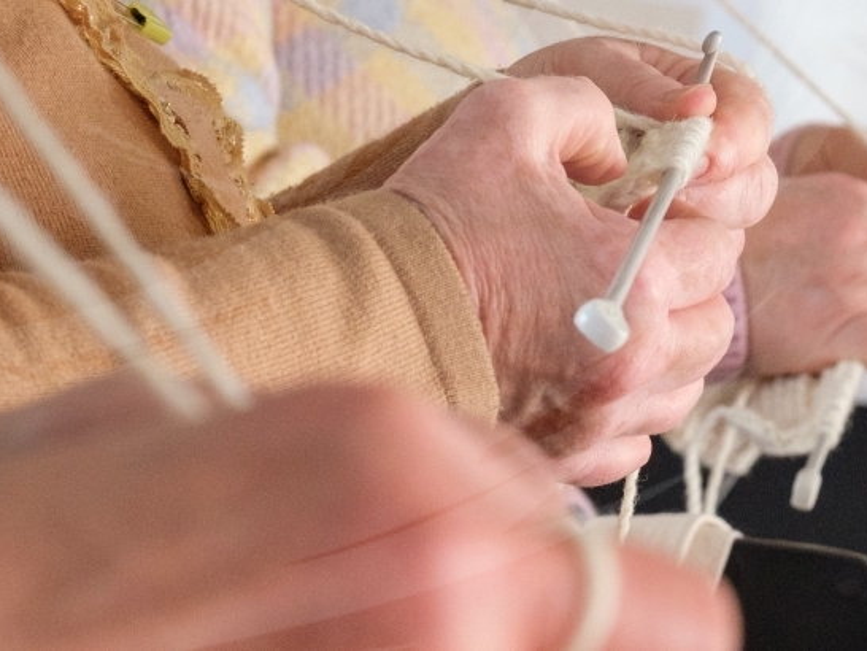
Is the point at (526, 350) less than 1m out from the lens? yes
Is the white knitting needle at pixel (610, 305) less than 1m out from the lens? yes
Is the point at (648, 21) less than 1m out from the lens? yes
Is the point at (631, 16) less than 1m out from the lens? yes
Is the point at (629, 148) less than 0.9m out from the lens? yes
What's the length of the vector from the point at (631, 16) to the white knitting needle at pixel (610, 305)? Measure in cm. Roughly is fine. 13cm
